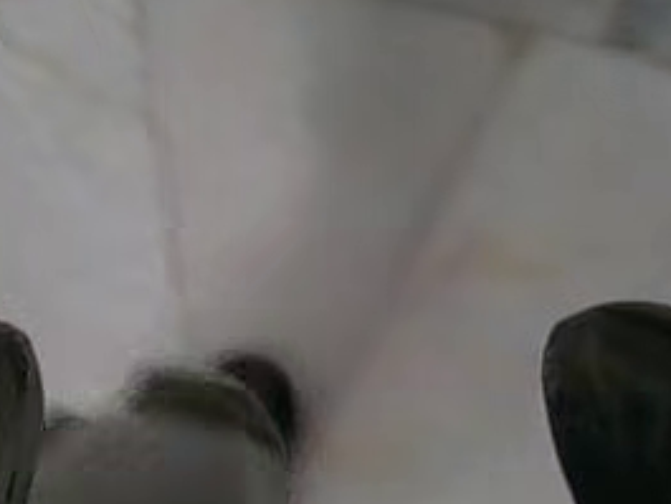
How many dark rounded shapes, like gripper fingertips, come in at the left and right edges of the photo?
There are two, one at each side.
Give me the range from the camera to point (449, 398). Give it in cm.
Roughly 62.5 cm.
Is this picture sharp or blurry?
Blurry and rather dim
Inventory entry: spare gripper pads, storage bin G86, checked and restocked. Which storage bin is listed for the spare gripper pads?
The spare gripper pads are listed in bin G86.
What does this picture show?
It shows a blurry, pale surface with faint lines across it, with dark rounded shapes at the lower left and right edges and a grey object with a dark top between them.
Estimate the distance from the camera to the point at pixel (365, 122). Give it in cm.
Roughly 62.4 cm.
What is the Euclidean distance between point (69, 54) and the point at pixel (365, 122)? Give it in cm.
Roughly 18.1 cm.
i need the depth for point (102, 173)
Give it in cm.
Roughly 61.3 cm.
